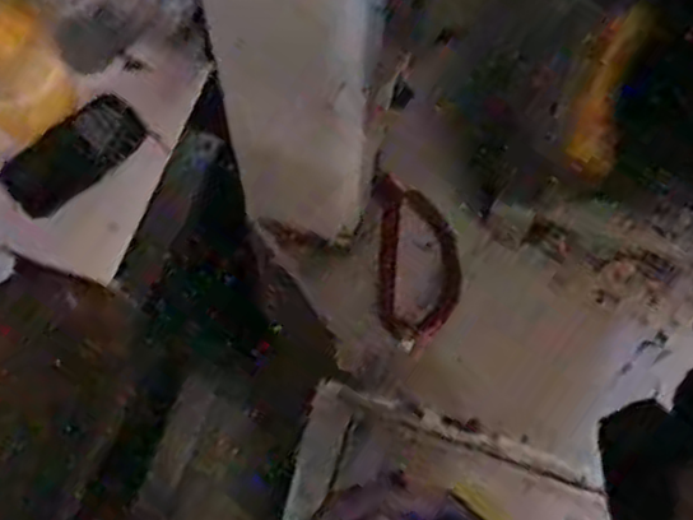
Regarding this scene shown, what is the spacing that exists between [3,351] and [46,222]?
0.103 metres

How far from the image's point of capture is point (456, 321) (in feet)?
1.736

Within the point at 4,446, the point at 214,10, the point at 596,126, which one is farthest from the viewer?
the point at 4,446

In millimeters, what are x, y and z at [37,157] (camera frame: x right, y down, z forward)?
(-240, -79, 686)

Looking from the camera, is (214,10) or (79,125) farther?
(79,125)

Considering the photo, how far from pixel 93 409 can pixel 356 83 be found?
38.5cm

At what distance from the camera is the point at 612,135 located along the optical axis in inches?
16.07

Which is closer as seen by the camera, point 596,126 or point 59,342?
point 596,126

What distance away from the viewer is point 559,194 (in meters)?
0.520

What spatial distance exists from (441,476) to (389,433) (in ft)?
0.120

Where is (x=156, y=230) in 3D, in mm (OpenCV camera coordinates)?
(-147, -23, 691)

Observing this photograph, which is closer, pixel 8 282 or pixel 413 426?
pixel 413 426

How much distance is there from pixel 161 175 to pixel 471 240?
28.3 cm

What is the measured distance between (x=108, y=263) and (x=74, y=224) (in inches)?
1.62

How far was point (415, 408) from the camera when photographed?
51.6cm

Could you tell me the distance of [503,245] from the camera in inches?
20.80

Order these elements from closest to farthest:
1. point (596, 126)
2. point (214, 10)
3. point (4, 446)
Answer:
1. point (214, 10)
2. point (596, 126)
3. point (4, 446)

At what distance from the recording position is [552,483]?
489 millimetres

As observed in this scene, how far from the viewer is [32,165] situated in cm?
68.4

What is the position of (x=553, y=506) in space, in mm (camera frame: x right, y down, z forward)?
(108, 129, 486)

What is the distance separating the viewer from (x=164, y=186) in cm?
69.6

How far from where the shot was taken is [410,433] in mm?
517

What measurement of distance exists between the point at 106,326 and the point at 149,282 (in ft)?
0.154
